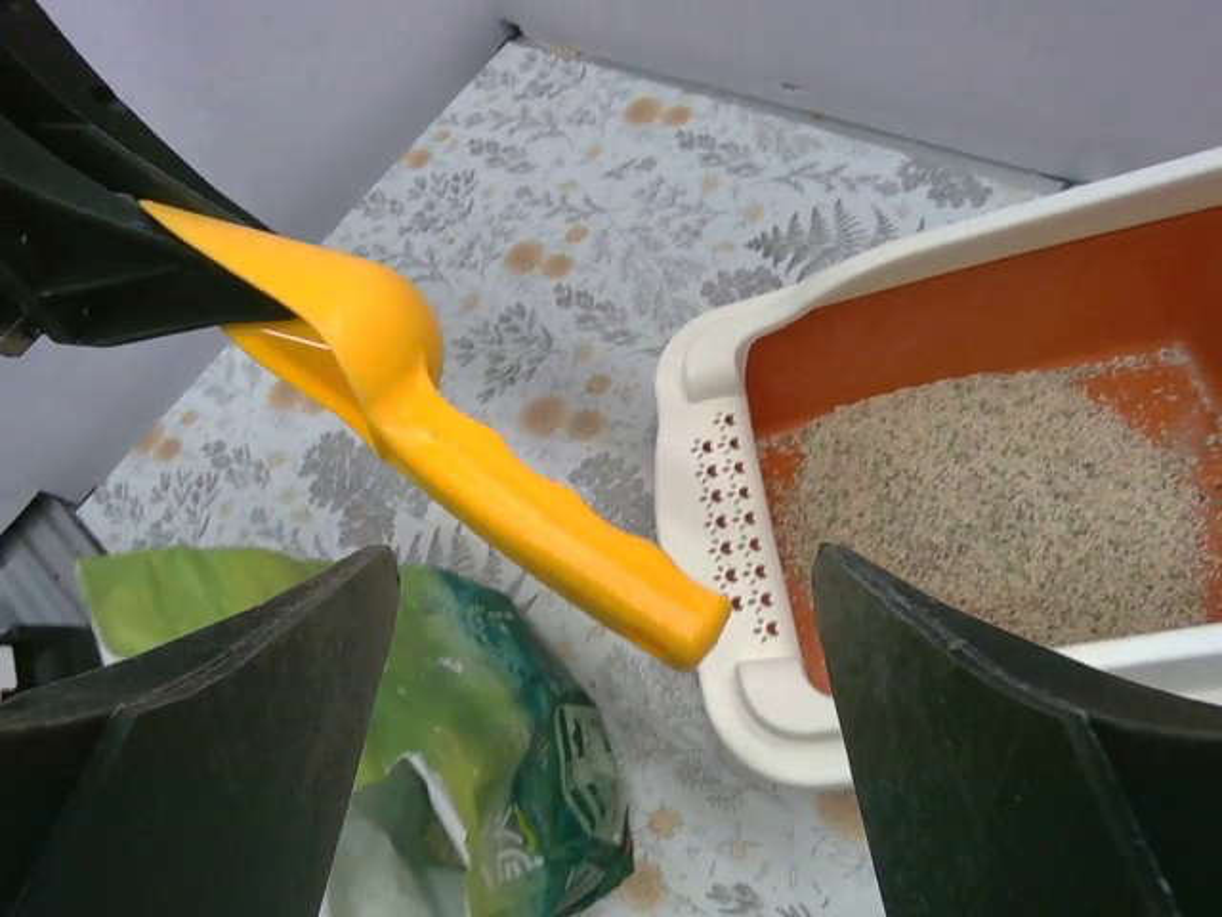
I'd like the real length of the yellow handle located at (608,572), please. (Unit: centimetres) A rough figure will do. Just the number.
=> 11
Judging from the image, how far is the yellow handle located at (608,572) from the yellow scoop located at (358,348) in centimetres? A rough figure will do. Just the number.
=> 9
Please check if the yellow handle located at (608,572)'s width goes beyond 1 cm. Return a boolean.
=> true
